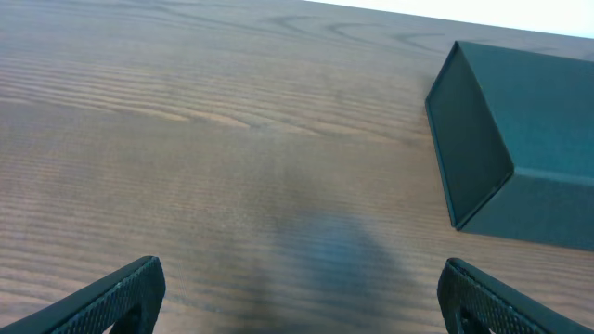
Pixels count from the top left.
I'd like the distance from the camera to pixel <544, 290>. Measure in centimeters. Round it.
23 centimeters

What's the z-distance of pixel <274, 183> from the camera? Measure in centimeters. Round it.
27 centimeters

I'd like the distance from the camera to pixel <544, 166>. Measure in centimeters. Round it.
20 centimeters

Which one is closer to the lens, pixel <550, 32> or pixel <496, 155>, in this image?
pixel <496, 155>

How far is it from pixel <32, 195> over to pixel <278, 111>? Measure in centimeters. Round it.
23 centimeters

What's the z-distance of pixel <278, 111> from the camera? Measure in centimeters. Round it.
33 centimeters

